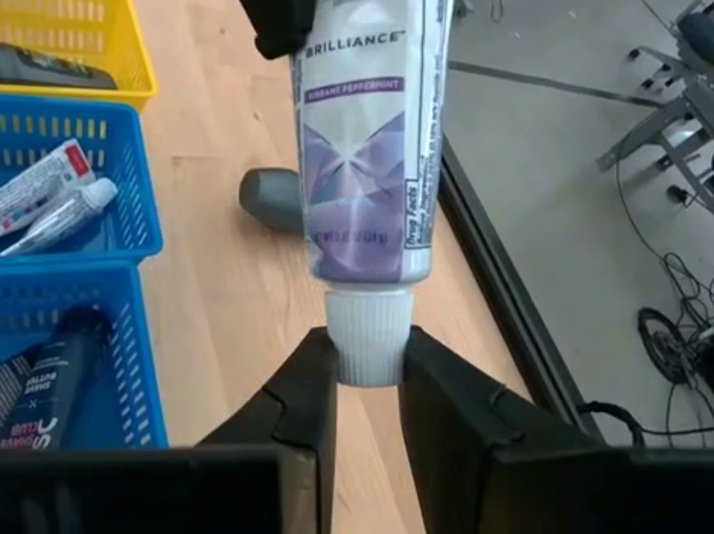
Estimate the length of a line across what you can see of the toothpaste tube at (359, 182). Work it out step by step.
Real size ≈ 2.6 cm
Opposite edges: (301, 178), (435, 188)
Apparent size = √((435 - 301)² + (188 - 178)²) = 134 px
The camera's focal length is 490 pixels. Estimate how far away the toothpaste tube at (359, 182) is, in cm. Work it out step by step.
Distance = focal length × real size / apparent size = 490 × 2.6 / 134 = 9.5 cm
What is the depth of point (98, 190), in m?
0.318
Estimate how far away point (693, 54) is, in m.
2.942
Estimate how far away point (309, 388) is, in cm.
7.4
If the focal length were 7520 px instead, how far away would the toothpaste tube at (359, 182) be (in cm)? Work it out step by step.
Distance = focal length × real size / apparent size = 7520 × 2.6 / 134 = 145.9 cm
